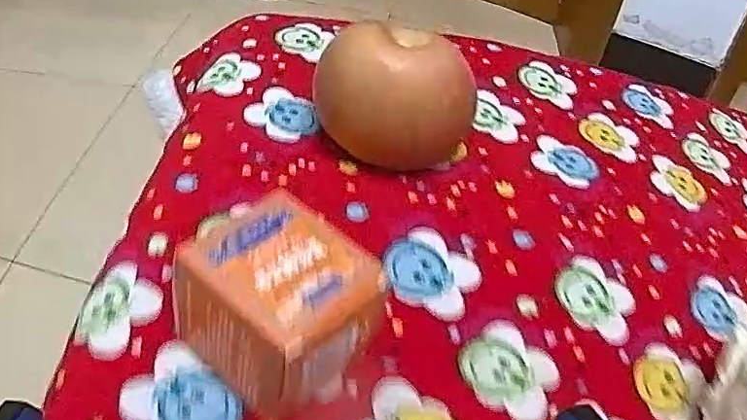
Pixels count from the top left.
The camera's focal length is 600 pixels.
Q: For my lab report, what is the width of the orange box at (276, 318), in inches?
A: 2.4 inches
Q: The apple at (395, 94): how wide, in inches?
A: 2.9 inches
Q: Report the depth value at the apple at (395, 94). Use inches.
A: 9.6 inches
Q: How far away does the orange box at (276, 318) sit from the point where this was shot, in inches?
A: 6.2 inches
